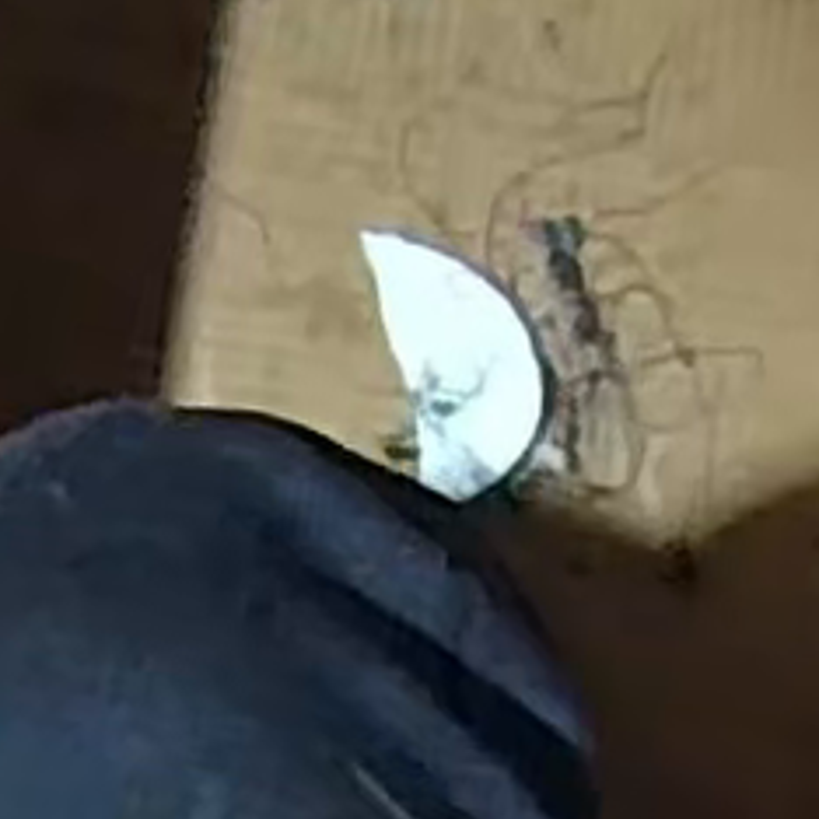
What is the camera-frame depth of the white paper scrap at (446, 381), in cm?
74.5
